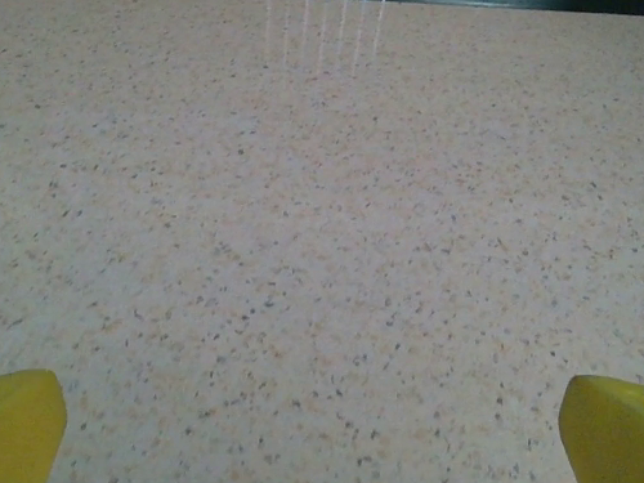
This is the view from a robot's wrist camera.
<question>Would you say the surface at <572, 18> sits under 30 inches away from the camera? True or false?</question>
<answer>true</answer>
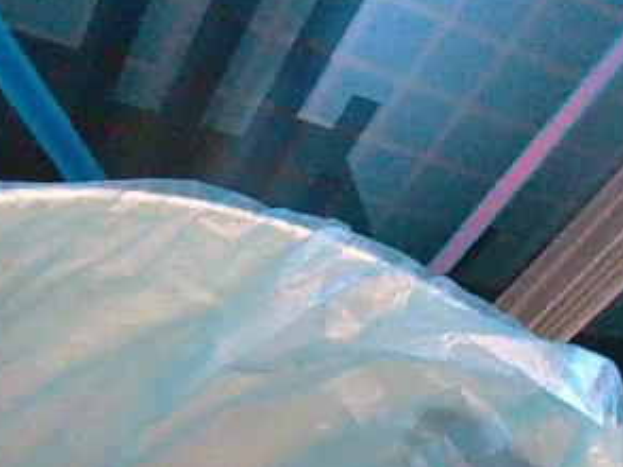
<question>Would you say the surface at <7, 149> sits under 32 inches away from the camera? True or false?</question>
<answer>true</answer>
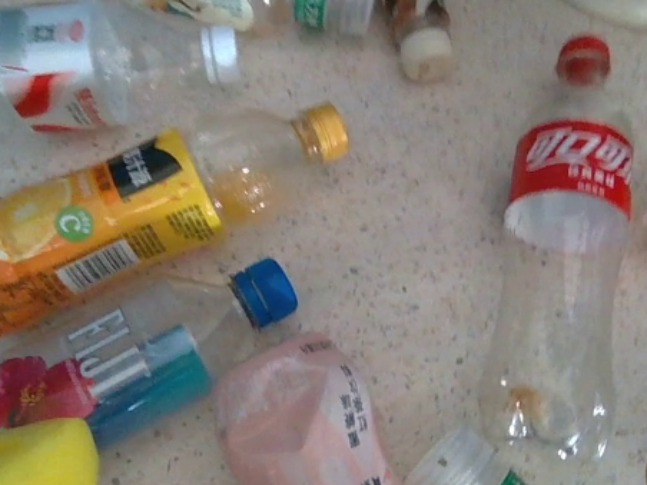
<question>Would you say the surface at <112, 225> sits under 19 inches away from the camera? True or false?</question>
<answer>true</answer>
